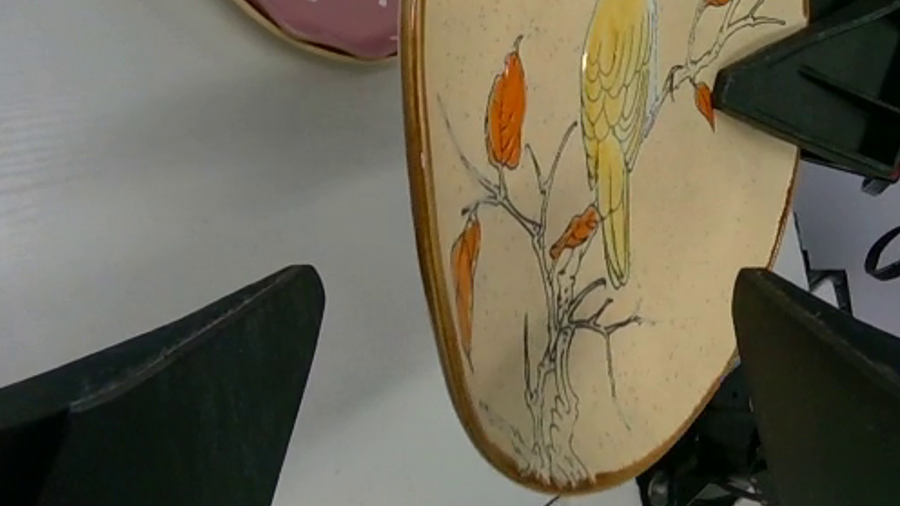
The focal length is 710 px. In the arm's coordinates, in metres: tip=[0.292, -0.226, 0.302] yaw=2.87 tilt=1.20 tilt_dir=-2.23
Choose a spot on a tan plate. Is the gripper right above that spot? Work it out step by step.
Tan plate: pixel (594, 213)
Spot straight below the gripper: (518, 278)
Offset right in the picture ≈ 0.033 m
Offset up in the picture ≈ 0.018 m
Picture right, in the arm's axes = (cos(yaw), sin(yaw)) = (cos(2.87), sin(2.87)) = (-0.963, 0.268)
Picture up, in the arm's axes = (-sin(yaw), cos(yaw)) = (-0.268, -0.963)
Move = offset right × picture right + offset up × picture up = 0.033 × (-0.963, 0.268) + 0.018 × (-0.268, -0.963) = (-0.037, -0.008) m
Target = tip + move = (0.292, -0.226) + (-0.037, -0.008) = (0.255, -0.234) m
Length of the move = √((-0.037)² + (-0.008)²) = 0.038 m
Lined up (within 0.02 m)? 0.038 ≥ 0.02, so no
